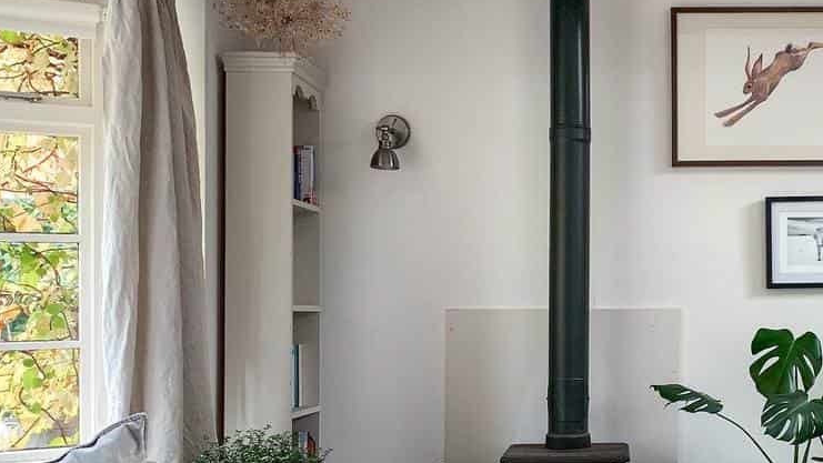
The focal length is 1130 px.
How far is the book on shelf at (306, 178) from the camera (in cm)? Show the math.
Endpoints: (305, 145), (305, 203)
True size ≈ 21.7 cm
Apparent size = 203 - 145 = 58 px
Depth = focal length · true size / apparent size = 1130 · 21.7 / 58 = 422.8 cm
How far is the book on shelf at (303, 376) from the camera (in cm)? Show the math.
Endpoints: (306, 344), (305, 409)
True size ≈ 25.0 cm
Apparent size = √((306 - 305)² + (409 - 344)²) = 65 px
Depth = focal length · true size / apparent size = 1130 · 25.0 / 65 = 434.6 cm
